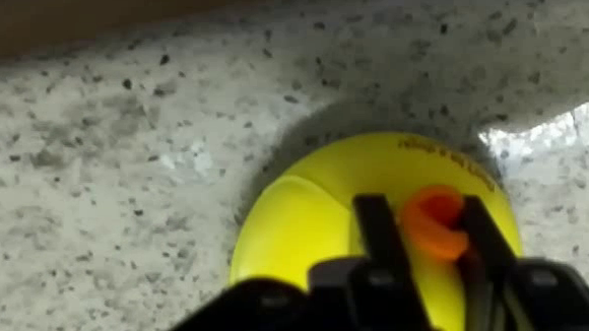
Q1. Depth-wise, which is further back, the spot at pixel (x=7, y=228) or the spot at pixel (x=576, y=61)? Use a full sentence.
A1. Given the spot at pixel (x=7, y=228) and the spot at pixel (x=576, y=61), the farther one from the lens is the spot at pixel (x=7, y=228).

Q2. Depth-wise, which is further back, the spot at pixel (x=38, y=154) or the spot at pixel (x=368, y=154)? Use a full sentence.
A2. Given the spot at pixel (x=38, y=154) and the spot at pixel (x=368, y=154), the farther one from the lens is the spot at pixel (x=38, y=154).

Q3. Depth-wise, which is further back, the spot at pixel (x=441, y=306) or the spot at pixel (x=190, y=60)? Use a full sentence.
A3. Given the spot at pixel (x=441, y=306) and the spot at pixel (x=190, y=60), the farther one from the lens is the spot at pixel (x=190, y=60).

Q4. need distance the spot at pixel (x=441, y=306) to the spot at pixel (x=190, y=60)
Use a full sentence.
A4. The distance from the spot at pixel (x=441, y=306) to the spot at pixel (x=190, y=60) is 93 mm.

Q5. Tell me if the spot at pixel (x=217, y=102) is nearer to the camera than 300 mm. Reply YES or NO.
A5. YES

